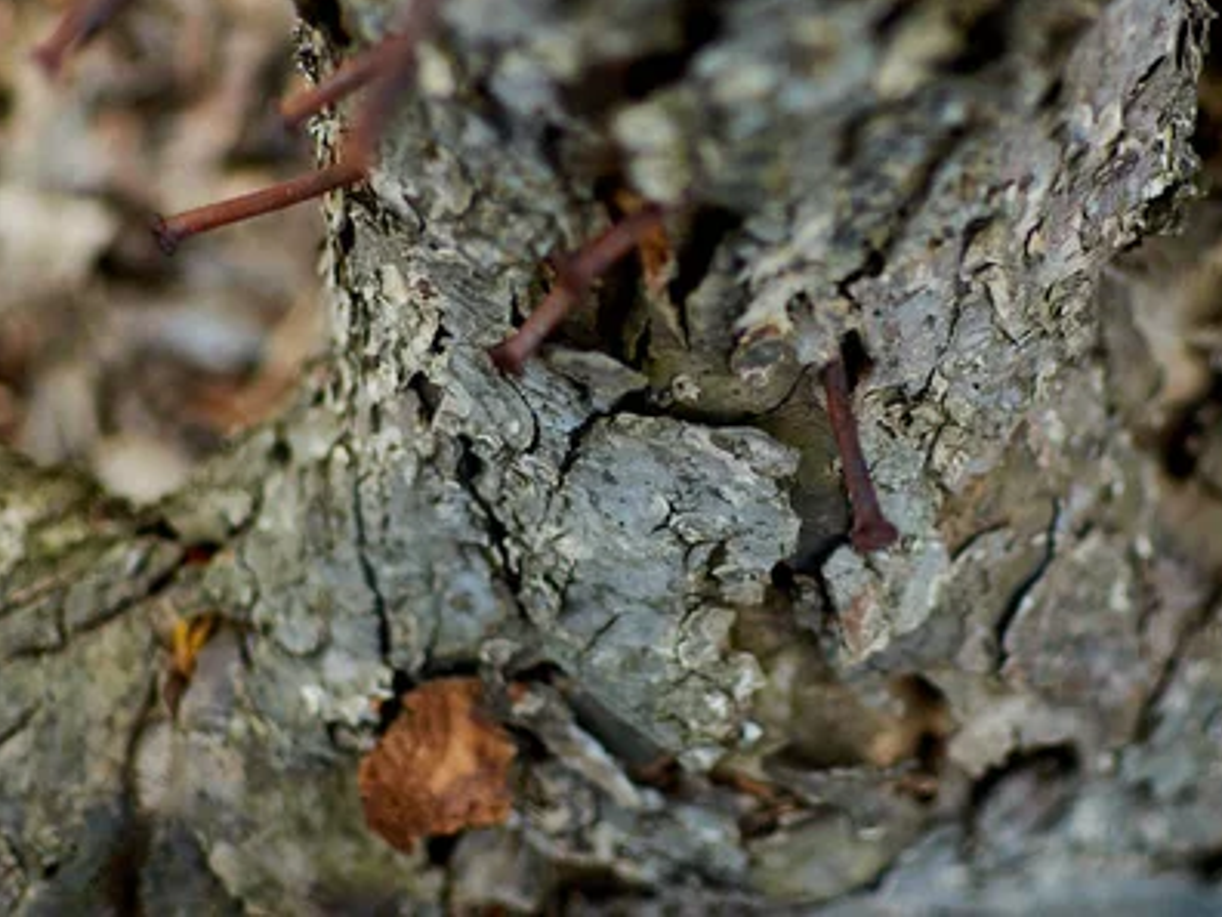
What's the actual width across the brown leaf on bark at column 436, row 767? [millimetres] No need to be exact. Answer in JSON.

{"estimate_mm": 26}

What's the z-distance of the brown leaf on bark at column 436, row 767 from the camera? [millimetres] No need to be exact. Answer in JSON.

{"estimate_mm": 323}

